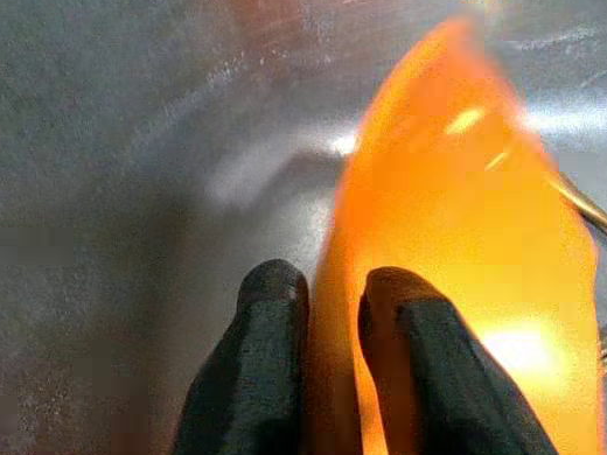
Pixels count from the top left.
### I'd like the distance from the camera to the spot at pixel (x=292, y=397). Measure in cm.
6.1 cm

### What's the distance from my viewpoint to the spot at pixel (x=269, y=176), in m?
0.283 m

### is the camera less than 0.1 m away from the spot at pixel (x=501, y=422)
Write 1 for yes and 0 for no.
1

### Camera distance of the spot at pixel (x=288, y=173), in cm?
28.7 cm

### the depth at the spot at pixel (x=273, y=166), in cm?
28.5 cm

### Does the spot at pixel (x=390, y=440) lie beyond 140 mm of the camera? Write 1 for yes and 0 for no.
0

